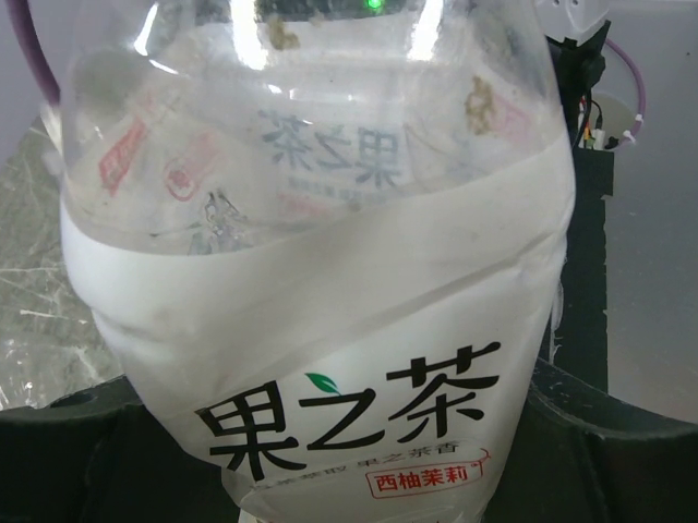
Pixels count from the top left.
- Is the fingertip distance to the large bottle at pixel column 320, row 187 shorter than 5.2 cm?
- No.
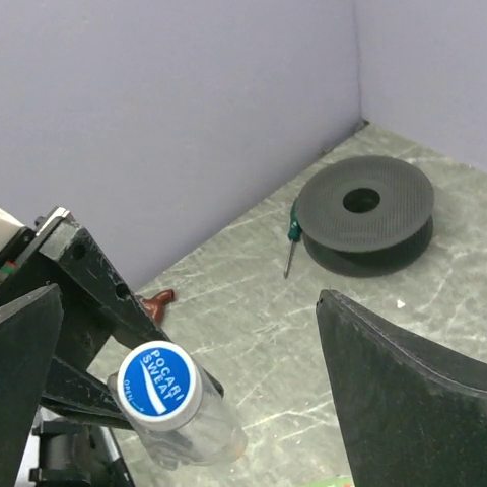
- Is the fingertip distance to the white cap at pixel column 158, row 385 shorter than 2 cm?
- No.
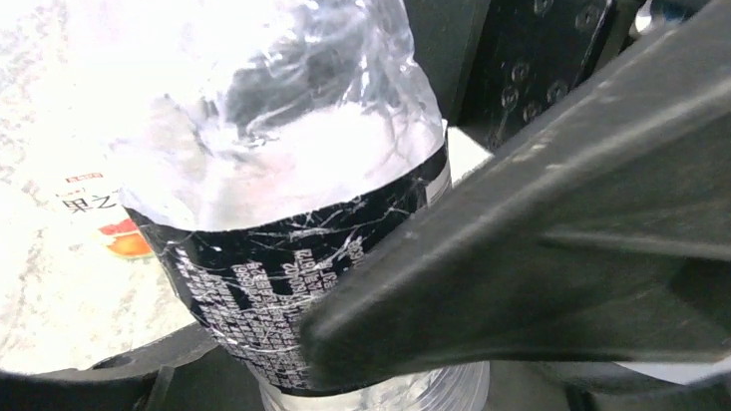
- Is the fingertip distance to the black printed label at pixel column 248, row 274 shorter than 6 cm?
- No.
